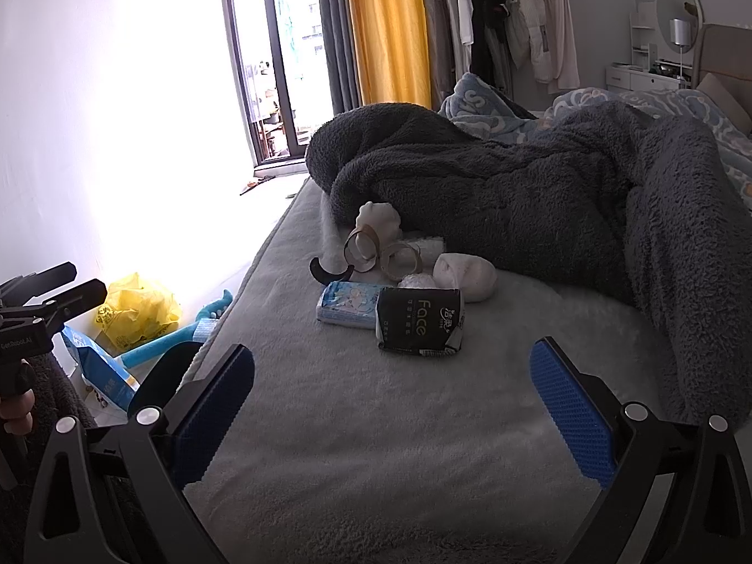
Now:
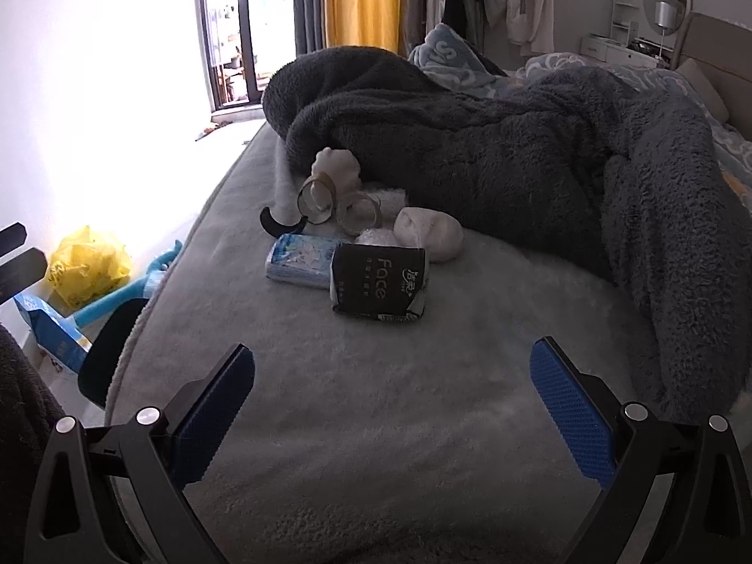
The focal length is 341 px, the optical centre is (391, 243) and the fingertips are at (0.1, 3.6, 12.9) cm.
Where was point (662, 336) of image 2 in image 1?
[677, 350]
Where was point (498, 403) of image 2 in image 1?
[528, 425]
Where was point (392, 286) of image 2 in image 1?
[431, 324]
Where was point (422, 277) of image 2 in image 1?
[458, 315]
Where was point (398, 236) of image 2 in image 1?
[437, 280]
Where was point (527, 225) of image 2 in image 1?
[556, 262]
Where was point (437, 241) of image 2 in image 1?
[472, 283]
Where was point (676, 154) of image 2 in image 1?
[679, 178]
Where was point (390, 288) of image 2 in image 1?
[429, 325]
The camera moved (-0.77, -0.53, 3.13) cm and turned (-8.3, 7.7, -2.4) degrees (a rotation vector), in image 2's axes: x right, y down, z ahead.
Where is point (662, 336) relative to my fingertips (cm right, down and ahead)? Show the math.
Same point in image 1: (677, 350)
Lens distortion: too large to triangulate
Estimated depth ≈ 15.9 cm
Right of the camera ≈ 17.1 cm
Down from the camera ≈ 5.9 cm
Offset = (right, down, depth) − fingertips = (17.1, 5.9, 15.9) − (0.1, 3.6, 12.9) = (17.0, 2.3, 3.0) cm
Between the fingers? no
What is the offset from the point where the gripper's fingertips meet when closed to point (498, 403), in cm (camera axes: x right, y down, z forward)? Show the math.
Same point in image 1: (528, 425)
Lens distortion: too large to triangulate
Estimated depth ≈ 21.1 cm
Right of the camera ≈ 7.4 cm
Down from the camera ≈ 11.1 cm
Offset = (right, down, depth) − fingertips = (7.4, 11.1, 21.1) − (0.1, 3.6, 12.9) = (7.3, 7.5, 8.2) cm
Between the fingers? no
